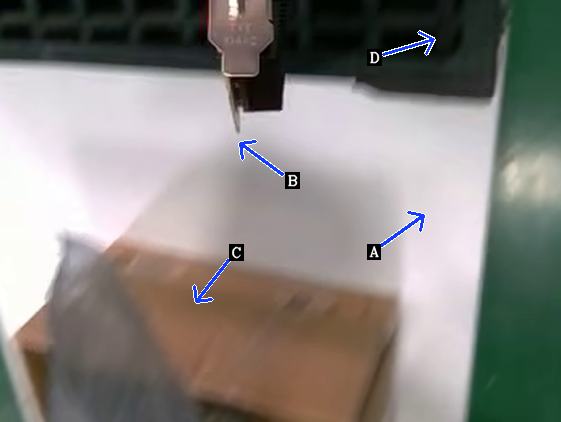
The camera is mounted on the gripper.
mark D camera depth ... 0.34m
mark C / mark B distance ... 0.15m
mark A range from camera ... 0.54m
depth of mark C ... 0.59m
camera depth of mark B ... 0.57m
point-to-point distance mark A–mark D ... 0.23m
